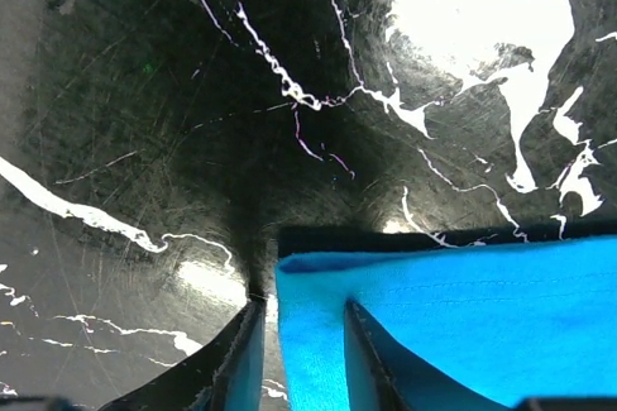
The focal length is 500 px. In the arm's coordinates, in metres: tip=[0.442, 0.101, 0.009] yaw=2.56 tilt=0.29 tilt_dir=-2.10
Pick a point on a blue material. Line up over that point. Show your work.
Blue material: at (602, 316)
Where the gripper would land: (302, 316)
Gap right in the image ≈ 0.092 m
Gap up in the image ≈ -0.003 m
Image right, in the arm's axes = (cos(yaw), sin(yaw)) = (cos(2.56), sin(2.56)) = (-0.836, 0.549)
Image up, in the arm's axes = (-sin(yaw), cos(yaw)) = (-0.549, -0.836)
Move = gap right * image right + gap up * image up = 0.092 * (-0.836, 0.549) + (-0.003) * (-0.549, -0.836) = (-0.075, 0.053) m
Goal = tip + move = (0.442, 0.101) + (-0.075, 0.053) = (0.367, 0.154) m
Length of the move = sqrt((-0.075)^2 + 0.053^2) = 0.092 m
Already lined up (within 0.02 m)? 0.092 >= 0.02, so no
